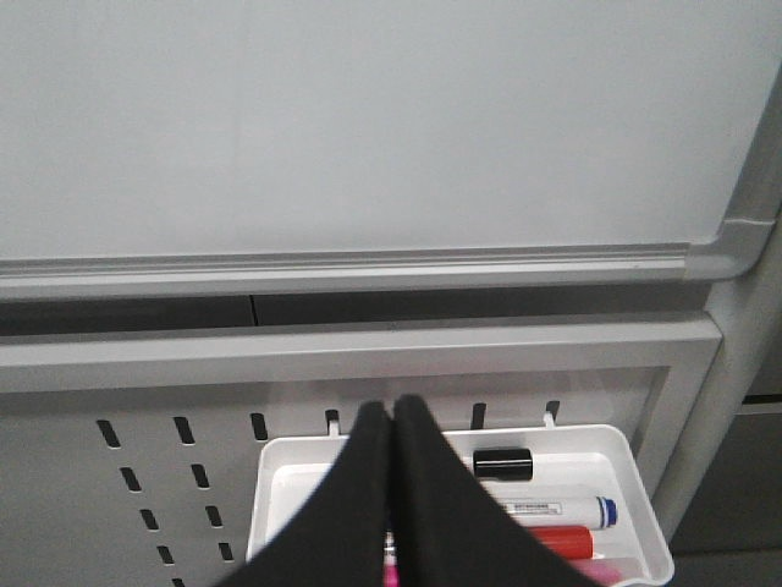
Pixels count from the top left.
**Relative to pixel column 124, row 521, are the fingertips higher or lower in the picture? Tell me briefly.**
The fingertips are higher in the picture.

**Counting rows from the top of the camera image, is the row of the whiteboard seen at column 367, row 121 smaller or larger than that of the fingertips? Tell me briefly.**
The row number is smaller for the whiteboard seen at column 367, row 121.

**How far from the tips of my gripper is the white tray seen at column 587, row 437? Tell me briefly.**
Estimated at 25 cm.

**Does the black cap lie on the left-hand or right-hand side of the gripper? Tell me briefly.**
I'd say right.

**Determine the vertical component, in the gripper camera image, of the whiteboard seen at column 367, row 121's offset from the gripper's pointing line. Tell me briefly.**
You need 5 cm up.

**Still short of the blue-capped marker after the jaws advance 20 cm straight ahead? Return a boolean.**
False

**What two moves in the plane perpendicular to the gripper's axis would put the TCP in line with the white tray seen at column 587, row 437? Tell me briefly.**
Move 11 cm right and 13 cm down.

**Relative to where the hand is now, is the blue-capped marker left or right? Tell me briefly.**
From what I can see, right.

